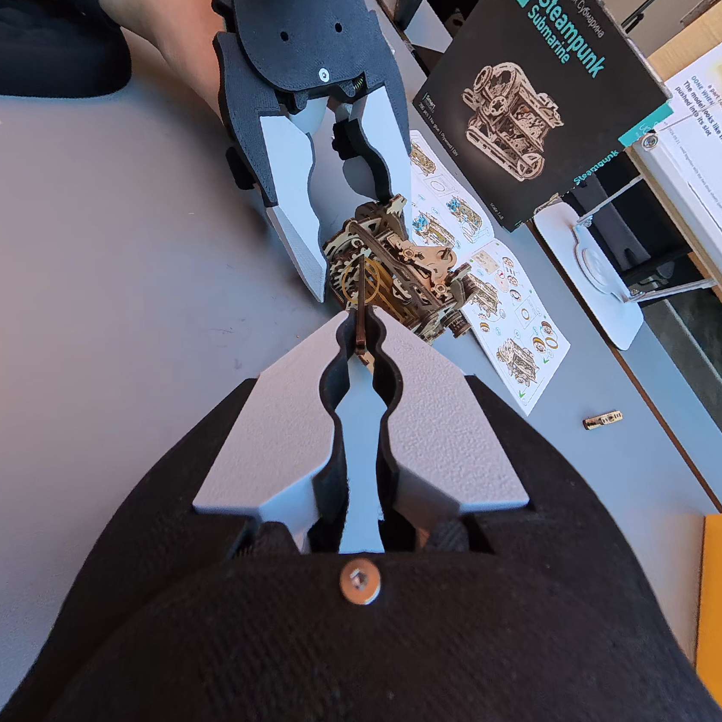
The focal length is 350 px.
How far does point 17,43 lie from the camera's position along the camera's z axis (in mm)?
168

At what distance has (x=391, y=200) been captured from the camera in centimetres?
19.8

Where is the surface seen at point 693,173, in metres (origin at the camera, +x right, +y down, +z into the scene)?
(0.338, -0.191, 0.335)

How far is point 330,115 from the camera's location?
31.0 centimetres

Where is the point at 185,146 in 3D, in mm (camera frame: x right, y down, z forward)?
(-115, -142, 221)

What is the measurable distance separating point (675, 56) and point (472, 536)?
516 mm

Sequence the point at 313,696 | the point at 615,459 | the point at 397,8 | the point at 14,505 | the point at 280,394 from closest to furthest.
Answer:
1. the point at 313,696
2. the point at 280,394
3. the point at 14,505
4. the point at 615,459
5. the point at 397,8

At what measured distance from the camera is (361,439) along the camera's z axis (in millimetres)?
217

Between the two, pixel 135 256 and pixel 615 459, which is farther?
pixel 615 459

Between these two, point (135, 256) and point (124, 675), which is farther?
point (135, 256)

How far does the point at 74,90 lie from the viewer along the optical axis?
0.190 meters

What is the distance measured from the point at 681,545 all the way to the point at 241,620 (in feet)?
1.625

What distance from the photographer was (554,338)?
0.378 m

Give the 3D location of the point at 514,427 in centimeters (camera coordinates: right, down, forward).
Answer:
(3.6, 1.5, 8.1)

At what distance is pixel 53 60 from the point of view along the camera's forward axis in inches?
6.98

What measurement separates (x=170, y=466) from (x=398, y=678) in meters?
0.056

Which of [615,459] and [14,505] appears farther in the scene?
[615,459]

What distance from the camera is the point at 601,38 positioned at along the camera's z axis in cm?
27.4

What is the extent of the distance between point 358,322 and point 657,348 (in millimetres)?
611

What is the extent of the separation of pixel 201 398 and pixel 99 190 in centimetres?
12.8

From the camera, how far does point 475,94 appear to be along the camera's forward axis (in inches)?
13.89

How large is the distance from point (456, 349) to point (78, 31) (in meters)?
0.316

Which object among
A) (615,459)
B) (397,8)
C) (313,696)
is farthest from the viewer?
(397,8)
